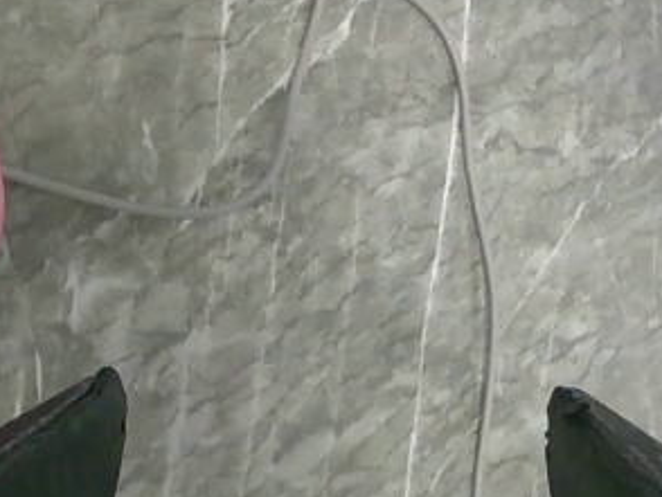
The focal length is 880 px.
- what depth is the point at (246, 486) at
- about 31.6 centimeters
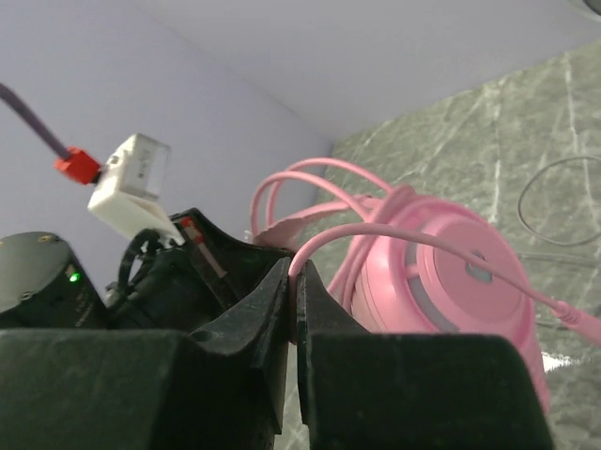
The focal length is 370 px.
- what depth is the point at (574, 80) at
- about 50.1 centimeters
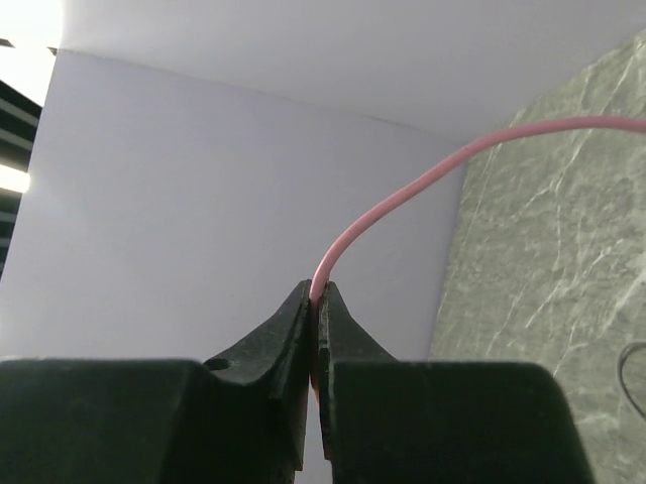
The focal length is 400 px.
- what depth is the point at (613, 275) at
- about 38.1 centimeters
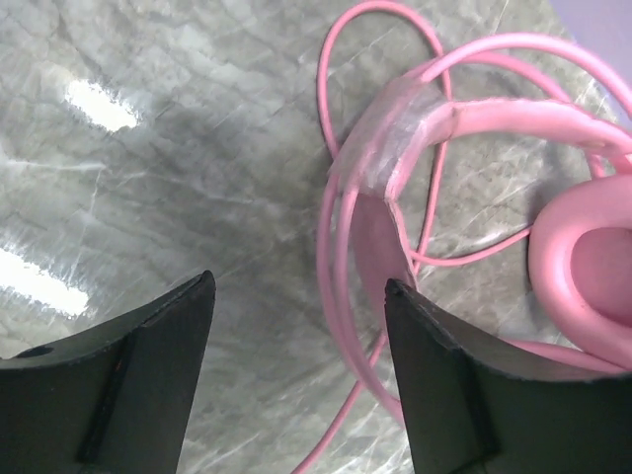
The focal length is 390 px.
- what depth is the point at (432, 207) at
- about 21.0 centimeters
